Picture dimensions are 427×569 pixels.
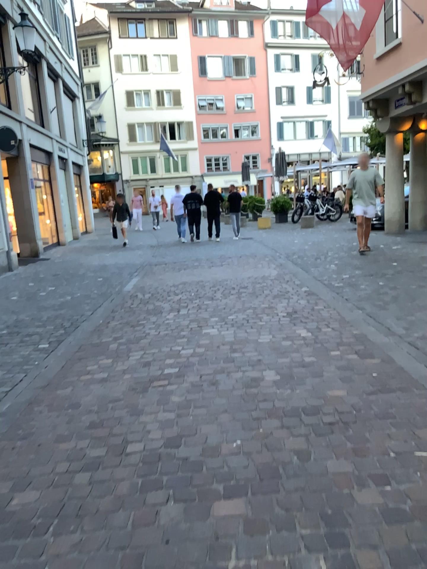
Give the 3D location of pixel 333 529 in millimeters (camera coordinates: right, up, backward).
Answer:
(439, -911, -1720)

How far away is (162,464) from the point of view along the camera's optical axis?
2252 millimetres

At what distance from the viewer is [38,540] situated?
1.80 m

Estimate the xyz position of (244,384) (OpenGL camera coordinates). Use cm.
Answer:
(21, -70, -312)

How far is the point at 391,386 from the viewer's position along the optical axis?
9.65ft

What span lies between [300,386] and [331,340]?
101cm

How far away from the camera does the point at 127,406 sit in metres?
2.96

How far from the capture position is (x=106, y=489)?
82.6 inches

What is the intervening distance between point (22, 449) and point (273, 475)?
1403 mm

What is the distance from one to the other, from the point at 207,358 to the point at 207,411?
932 mm

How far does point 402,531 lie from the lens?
5.54 feet

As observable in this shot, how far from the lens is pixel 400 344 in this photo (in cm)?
376

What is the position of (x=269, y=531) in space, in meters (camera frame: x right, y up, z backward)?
(0.21, -0.93, -1.74)

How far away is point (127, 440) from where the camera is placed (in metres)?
2.53

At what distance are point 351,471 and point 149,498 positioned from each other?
2.88ft

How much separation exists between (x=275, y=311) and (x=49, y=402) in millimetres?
2515

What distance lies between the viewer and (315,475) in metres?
2.05
